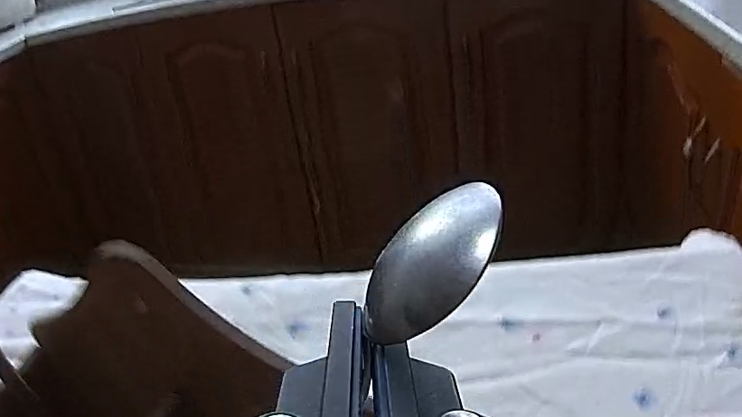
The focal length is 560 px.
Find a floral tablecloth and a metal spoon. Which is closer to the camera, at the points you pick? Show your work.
Floral tablecloth: pixel (618, 367), depth ≈ 26.4 cm
Metal spoon: pixel (437, 259), depth ≈ 10.0 cm
Compare the depths: 10.0 < 26.4
Closer: metal spoon
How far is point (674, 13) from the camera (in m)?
0.63
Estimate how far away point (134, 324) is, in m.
0.14
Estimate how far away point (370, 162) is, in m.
1.10
